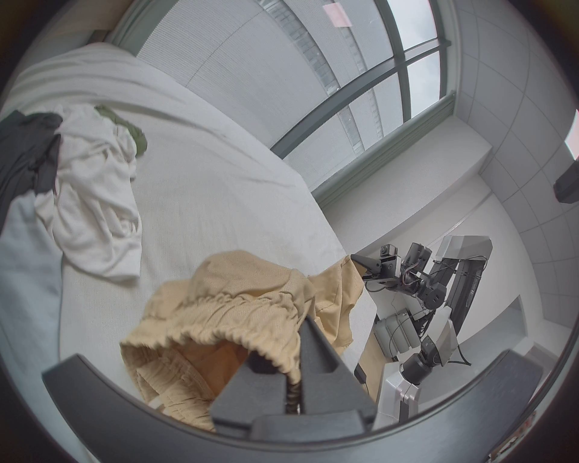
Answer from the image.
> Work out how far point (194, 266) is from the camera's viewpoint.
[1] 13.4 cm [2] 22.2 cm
2
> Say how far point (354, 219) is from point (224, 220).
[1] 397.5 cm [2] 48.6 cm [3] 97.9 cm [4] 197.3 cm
4
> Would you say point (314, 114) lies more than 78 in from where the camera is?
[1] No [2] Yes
1
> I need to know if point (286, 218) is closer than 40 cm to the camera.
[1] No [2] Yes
1
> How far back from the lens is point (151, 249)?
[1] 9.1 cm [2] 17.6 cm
2
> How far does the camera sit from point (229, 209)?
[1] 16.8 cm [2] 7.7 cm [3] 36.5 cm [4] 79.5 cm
3
